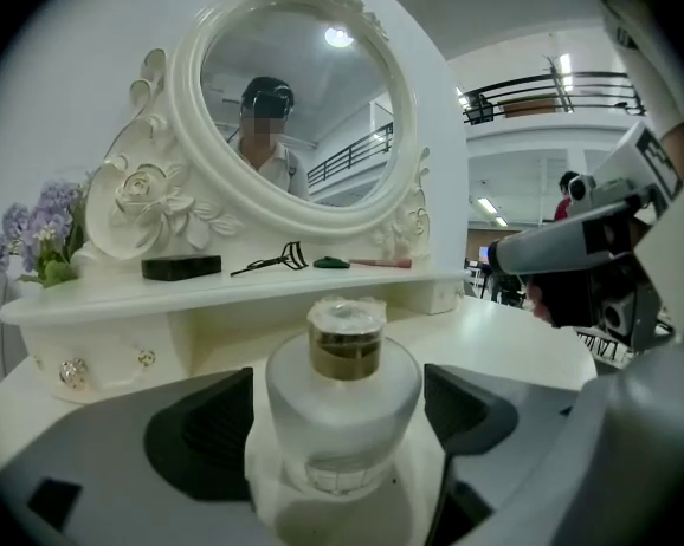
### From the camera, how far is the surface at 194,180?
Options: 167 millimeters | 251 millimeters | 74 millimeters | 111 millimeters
167 millimeters

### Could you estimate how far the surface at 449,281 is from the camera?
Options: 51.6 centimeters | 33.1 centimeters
33.1 centimeters

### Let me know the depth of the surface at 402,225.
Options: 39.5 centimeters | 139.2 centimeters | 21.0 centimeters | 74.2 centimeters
39.5 centimeters

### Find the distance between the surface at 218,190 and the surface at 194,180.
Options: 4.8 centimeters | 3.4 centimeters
3.4 centimeters

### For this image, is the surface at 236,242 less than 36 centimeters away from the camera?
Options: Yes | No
Yes

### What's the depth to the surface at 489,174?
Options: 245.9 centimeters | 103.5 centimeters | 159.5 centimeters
245.9 centimeters

